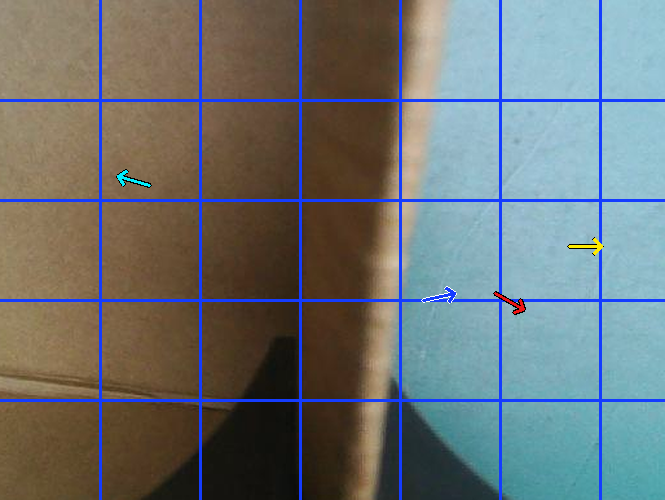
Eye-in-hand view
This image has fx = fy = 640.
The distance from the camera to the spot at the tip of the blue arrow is 21 cm.
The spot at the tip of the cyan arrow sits 17 cm from the camera.
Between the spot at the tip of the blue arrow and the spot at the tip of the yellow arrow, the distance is 5 cm.
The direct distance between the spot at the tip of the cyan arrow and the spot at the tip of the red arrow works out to 13 cm.
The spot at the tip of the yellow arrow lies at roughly 21 cm from the camera.
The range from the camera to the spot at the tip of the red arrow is 21 cm.
